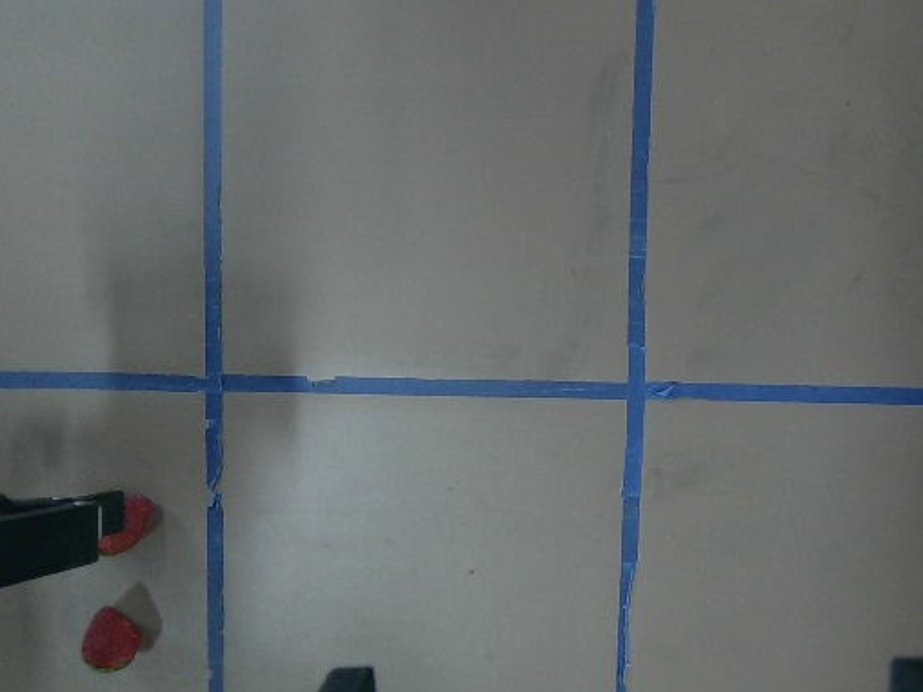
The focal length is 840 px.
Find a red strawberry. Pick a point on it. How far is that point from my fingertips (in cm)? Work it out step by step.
Where the fingertips would meet: at (628, 682), depth ≈ 16.0 cm
Red strawberry: at (111, 643), depth ≈ 47.1 cm
Ahead = object depth − fingertip depth = 47.1 − 16.0 = 31.1 cm
Right of the fingertips ≈ -26.5 cm
Down from the fingertips ≈ 9.1 cm
Straight-line distance = √(ahead² + right² + down²) = √(31.1² + (-26.5)² + 9.1²) = 41.9 cm
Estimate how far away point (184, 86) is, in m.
0.468
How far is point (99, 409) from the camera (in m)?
0.484
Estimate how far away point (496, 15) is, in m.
0.462
